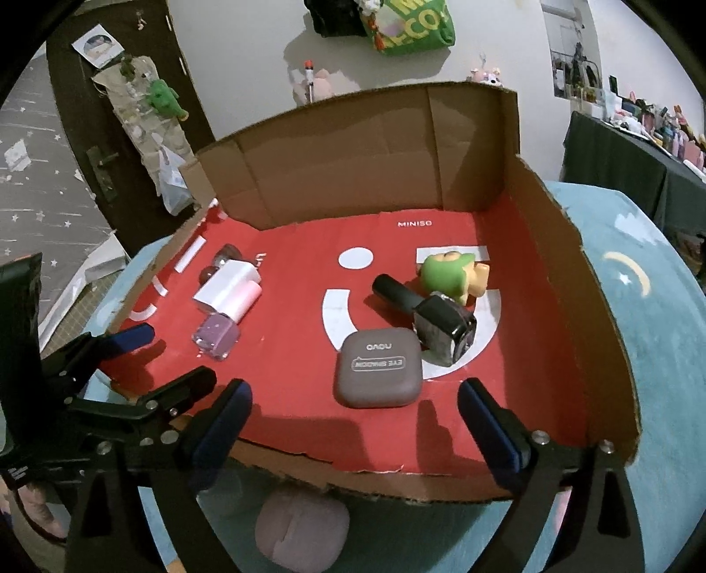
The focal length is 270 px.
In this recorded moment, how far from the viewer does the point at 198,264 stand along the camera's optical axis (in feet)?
0.914

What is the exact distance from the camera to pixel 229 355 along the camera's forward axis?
20.3cm

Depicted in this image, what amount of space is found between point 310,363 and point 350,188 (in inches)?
7.64

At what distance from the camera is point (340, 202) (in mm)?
292

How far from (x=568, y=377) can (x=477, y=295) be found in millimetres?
84

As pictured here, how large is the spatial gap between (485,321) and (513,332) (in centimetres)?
2.2

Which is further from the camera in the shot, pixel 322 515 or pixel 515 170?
pixel 515 170

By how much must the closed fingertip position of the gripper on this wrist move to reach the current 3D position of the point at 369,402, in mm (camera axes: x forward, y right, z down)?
(13, 7, 17)

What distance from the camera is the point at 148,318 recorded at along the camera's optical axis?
0.732 feet

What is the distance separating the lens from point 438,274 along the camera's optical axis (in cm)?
17.0

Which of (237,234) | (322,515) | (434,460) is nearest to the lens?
(322,515)

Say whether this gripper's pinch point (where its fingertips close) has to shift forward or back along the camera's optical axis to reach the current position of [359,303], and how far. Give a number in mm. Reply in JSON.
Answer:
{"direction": "forward", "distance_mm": 80}

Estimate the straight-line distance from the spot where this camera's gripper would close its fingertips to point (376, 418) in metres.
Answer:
0.035

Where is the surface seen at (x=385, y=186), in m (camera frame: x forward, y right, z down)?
(0.265, 0.034, -0.127)

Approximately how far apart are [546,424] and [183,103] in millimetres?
1670

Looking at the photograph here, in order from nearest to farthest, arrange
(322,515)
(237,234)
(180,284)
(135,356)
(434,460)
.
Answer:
(322,515) → (434,460) → (135,356) → (180,284) → (237,234)

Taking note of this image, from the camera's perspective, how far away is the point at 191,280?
265 millimetres

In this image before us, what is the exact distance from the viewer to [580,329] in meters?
0.100

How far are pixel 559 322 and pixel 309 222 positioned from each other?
280 mm

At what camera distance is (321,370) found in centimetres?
17.7

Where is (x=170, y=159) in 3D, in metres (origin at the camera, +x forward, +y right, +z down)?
(0.838, -0.786, -0.629)

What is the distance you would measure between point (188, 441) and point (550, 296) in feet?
0.641

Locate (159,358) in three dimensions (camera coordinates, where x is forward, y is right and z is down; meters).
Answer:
(0.209, -0.187, 0.051)

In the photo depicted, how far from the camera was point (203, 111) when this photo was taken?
1033 millimetres

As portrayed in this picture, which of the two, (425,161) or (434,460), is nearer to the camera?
(434,460)

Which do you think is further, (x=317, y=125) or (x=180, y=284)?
(x=180, y=284)

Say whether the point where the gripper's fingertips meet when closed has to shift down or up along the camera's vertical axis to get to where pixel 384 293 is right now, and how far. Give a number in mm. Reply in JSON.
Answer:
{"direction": "up", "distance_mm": 45}
